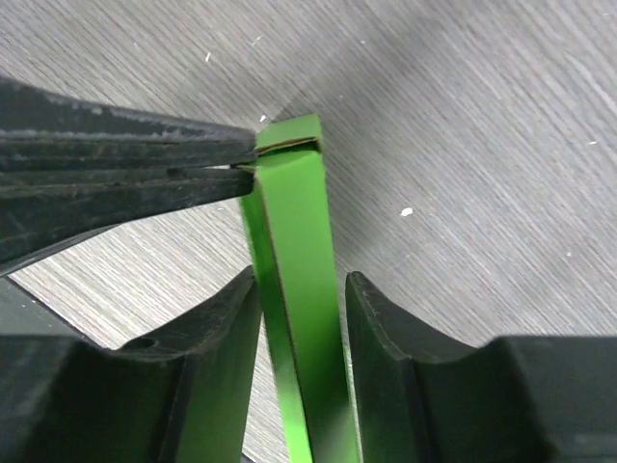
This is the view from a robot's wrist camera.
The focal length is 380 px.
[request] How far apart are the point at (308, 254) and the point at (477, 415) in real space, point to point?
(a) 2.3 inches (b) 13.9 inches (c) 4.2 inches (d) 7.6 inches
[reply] (a) 2.3 inches
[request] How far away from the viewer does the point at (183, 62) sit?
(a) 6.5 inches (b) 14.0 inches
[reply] (a) 6.5 inches
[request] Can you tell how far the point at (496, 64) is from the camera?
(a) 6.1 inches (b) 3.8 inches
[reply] (a) 6.1 inches
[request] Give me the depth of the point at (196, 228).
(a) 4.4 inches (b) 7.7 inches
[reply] (b) 7.7 inches
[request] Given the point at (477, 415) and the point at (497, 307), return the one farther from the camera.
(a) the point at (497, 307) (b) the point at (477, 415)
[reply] (a) the point at (497, 307)
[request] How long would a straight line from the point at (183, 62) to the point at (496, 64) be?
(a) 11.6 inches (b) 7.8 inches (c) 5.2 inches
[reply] (c) 5.2 inches
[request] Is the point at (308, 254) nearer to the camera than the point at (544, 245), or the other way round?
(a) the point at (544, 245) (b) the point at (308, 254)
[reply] (b) the point at (308, 254)
